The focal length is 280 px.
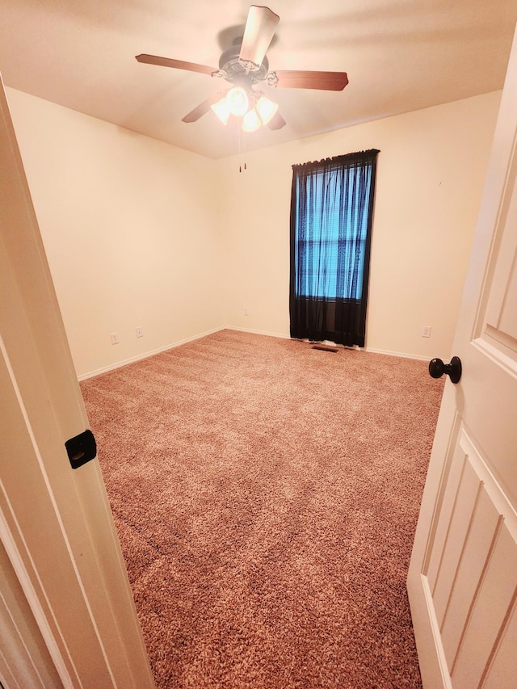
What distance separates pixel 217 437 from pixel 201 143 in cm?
333

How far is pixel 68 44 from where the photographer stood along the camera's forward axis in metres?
1.74

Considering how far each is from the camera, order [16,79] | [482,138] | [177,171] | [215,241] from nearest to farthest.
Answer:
1. [16,79]
2. [482,138]
3. [177,171]
4. [215,241]

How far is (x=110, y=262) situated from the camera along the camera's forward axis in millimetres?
2988

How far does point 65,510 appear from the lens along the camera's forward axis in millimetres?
463

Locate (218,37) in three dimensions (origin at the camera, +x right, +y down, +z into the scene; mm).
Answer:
(-246, -1891, 1738)

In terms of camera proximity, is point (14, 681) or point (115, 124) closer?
point (14, 681)

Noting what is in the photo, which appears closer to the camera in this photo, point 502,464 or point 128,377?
point 502,464

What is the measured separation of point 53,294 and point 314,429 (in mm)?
1931

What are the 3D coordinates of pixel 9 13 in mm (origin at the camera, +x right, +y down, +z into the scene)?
(-1323, -1759, 1498)

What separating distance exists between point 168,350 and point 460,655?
357 centimetres

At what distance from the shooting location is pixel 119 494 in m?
1.54

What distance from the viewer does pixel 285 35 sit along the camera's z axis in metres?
1.72

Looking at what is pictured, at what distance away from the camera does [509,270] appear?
53 centimetres

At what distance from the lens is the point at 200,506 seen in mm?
1459

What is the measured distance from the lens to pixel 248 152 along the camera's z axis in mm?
3672

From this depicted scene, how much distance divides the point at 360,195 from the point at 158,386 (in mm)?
2939

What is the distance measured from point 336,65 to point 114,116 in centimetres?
201

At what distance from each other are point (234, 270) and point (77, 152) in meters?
2.25

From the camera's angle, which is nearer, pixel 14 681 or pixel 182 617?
pixel 14 681

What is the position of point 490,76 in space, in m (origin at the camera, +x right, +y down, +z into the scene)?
(1.76, -2.03, 2.13)

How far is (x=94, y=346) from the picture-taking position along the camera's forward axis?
2990mm

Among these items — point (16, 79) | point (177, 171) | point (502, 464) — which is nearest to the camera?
point (502, 464)
